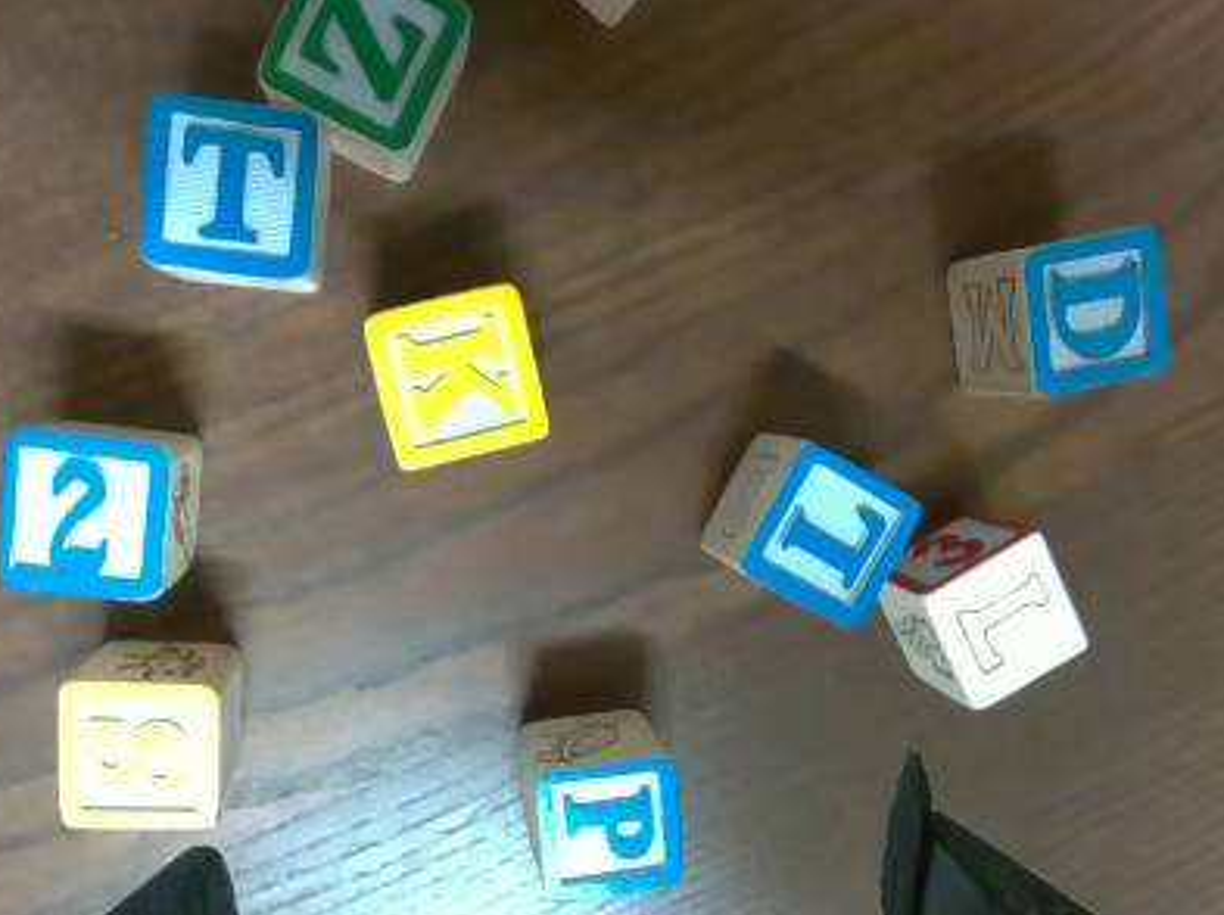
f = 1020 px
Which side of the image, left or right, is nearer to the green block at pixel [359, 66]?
left

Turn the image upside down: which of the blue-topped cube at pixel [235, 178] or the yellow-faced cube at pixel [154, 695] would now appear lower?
the blue-topped cube

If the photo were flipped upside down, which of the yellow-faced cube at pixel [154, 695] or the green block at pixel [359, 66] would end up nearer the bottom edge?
the green block

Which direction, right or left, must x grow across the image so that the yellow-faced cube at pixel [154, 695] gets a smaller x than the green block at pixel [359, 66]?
right

